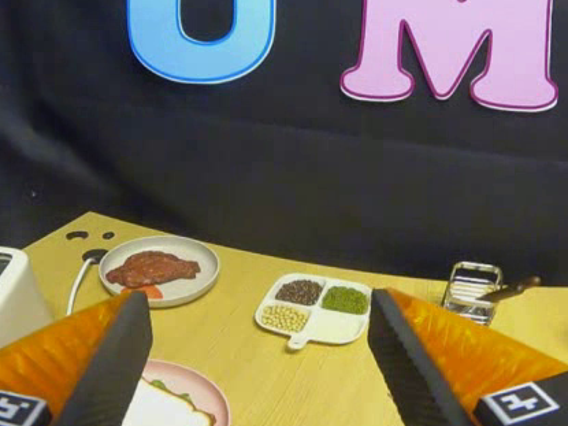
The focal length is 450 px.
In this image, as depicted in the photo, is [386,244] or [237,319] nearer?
[237,319]

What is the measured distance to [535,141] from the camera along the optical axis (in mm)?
610

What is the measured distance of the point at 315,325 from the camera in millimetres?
595

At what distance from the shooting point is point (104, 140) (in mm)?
838

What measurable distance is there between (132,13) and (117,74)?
13.9 cm

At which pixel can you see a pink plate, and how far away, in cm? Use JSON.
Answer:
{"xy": [212, 408], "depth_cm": 45.4}

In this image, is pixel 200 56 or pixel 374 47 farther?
pixel 200 56

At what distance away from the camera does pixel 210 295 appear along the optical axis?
68.5 cm

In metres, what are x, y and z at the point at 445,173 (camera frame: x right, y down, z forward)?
(0.254, -0.063, 0.673)

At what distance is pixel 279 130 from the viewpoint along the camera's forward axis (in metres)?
0.720

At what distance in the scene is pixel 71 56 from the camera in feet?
2.540

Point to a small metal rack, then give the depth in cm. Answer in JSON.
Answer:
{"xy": [470, 286], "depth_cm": 63.3}

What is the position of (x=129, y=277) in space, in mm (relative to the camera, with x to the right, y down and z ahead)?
(-243, 126, 688)

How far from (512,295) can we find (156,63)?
720 mm

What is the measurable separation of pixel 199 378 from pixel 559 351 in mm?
466

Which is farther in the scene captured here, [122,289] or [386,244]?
[386,244]

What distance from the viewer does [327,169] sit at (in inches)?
28.65

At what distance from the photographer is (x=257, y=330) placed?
60.8 cm

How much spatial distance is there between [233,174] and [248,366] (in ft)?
1.293
